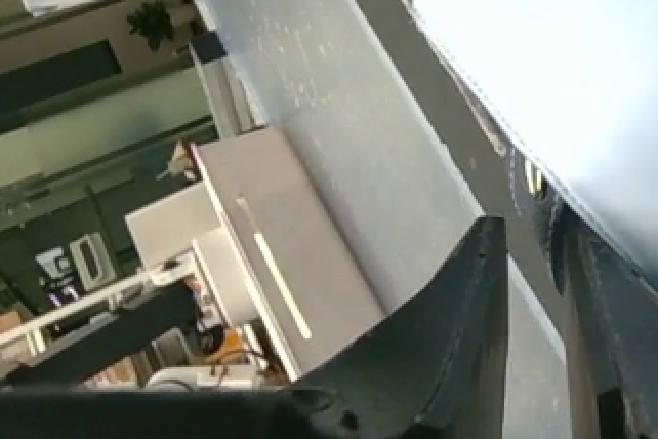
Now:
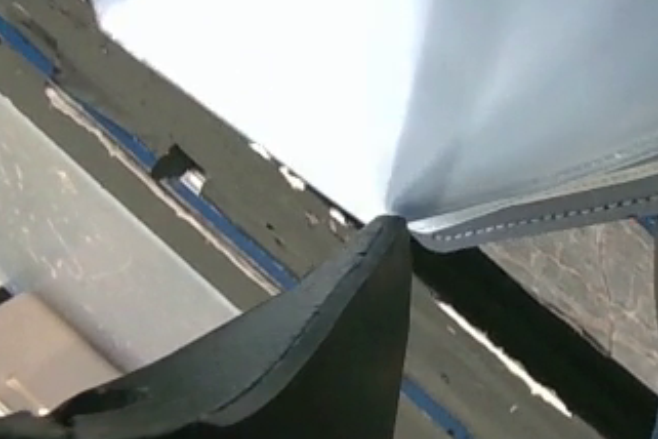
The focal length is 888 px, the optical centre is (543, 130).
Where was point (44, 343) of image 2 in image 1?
[277, 176]
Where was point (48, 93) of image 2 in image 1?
out of view
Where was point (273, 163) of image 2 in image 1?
out of view
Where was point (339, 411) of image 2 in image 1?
on the gripper
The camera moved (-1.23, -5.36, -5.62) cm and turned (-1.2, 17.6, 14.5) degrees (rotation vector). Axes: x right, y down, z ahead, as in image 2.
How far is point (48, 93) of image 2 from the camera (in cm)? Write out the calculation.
Match in image 1: out of view, so can't triangulate
Estimated depth ≈ 30.7 cm
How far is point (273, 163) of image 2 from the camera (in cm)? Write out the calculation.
Match in image 1: out of view, so can't triangulate
Estimated depth ≈ 23.9 cm
